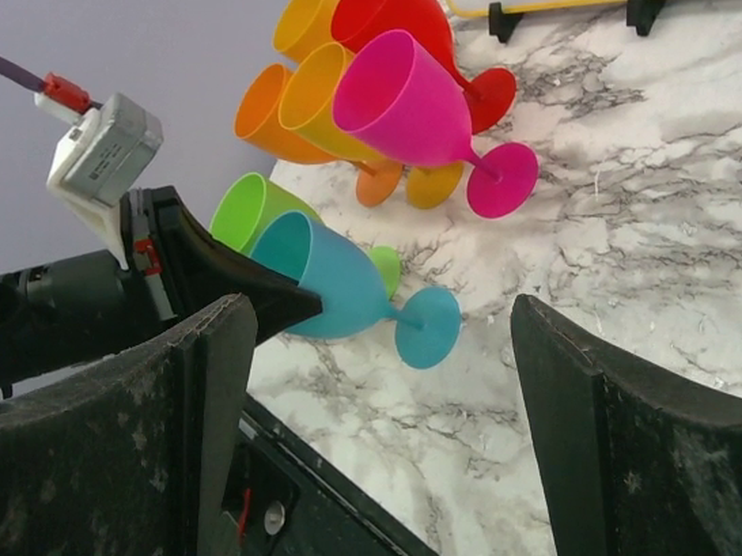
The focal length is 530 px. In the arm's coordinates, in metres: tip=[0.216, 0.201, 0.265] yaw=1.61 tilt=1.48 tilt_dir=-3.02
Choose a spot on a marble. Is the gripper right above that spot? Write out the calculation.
Marble: at (673, 229)
Going straight down, the gripper lands at: (687, 447)
Offset right in the image ~ 0.031 m, after correcting for the viewing angle (in raw pixels, the point is left of the landing spot)
Offset up in the image ~ 0.137 m
Image right, in the arm's axes = (cos(yaw), sin(yaw)) = (cos(1.61), sin(1.61)) = (-0.039, 0.999)
Image up, in the arm's axes = (-sin(yaw), cos(yaw)) = (-0.999, -0.039)
Move = offset right * image right + offset up * image up = 0.031 * (-0.039, 0.999) + 0.137 * (-0.999, -0.039) = (-0.138, 0.026) m
Target = tip + move = (0.216, 0.201) + (-0.138, 0.026) = (0.078, 0.227) m
Distance to move = sqrt((-0.138)**2 + 0.026**2) = 0.140 m
Lined up (within 0.02 m)? 0.140 >= 0.02, so no
